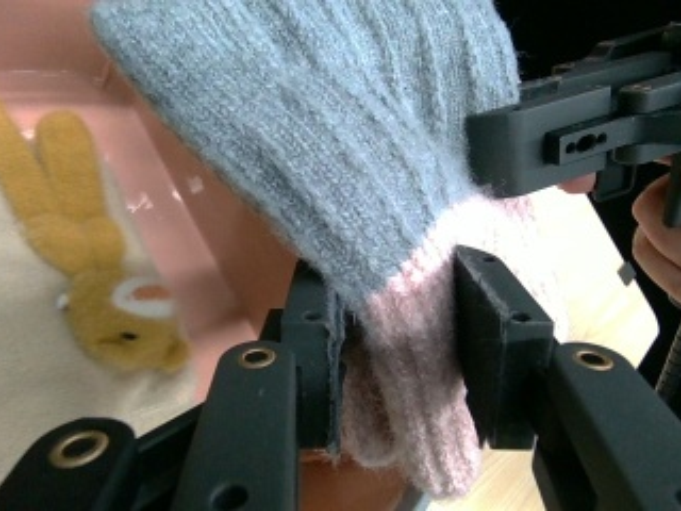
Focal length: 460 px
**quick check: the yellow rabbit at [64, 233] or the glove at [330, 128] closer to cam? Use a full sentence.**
Out of the yellow rabbit at [64, 233] and the glove at [330, 128], closest to the camera is the glove.

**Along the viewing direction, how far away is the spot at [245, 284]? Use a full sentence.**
Looking through the camera, the spot at [245, 284] is about 9.5 in away.

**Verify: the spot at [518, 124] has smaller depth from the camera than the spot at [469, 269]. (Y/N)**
N

